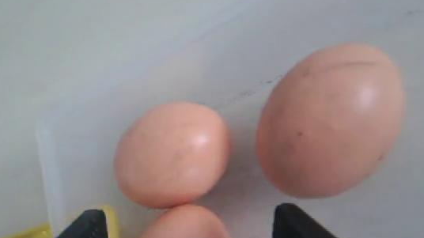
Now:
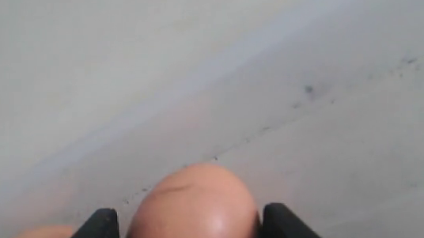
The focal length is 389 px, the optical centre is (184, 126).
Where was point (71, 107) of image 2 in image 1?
[183, 13]
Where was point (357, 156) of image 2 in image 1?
out of view
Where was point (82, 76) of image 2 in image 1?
out of view
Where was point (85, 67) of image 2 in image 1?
out of view
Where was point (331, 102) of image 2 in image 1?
out of view
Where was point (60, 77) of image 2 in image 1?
out of view
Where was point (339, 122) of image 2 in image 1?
out of view
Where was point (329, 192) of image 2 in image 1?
out of view
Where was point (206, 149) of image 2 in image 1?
[330, 41]
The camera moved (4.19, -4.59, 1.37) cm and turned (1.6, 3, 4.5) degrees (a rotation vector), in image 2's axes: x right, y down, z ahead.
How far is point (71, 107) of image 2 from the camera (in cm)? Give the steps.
Match in image 1: (183, 13)
Lens distortion: small
With the camera's turn undone = (183, 13) rotated by (-1.6, -3, -4.5) degrees = (154, 26)
Shift in x = 154 − 71 = 83 px
Pixels from centre = 154 − 184 = -30 px
Depth = (focal length × move right − pixels from centre × move ahead) / shift = (389 × 4.19 − (-30) × 1.37) / 83 = (1629.91 − (-41.1)) / 83 = 1671.01 / 83 = 20.1 cm
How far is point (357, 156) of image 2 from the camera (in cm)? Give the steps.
Match in image 1: out of view, so can't triangulate
Depth by eye ≈ 13.3 cm
